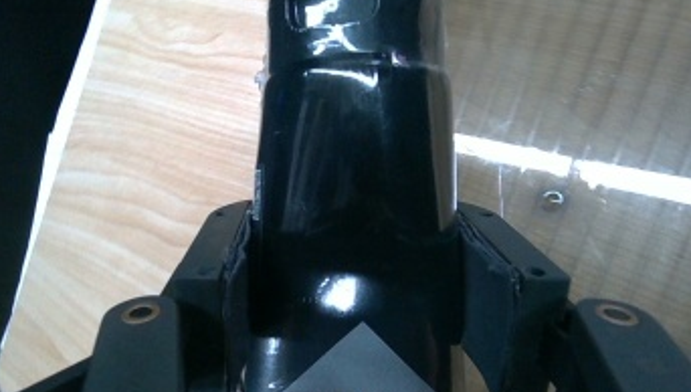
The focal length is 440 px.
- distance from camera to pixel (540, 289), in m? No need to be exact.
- Maybe 0.07 m.
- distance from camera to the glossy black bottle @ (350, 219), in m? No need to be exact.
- Maybe 0.08 m.
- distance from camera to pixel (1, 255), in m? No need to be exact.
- Maybe 1.00 m.
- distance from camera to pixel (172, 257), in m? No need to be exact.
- Maybe 0.25 m.
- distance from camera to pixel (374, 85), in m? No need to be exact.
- Maybe 0.08 m.
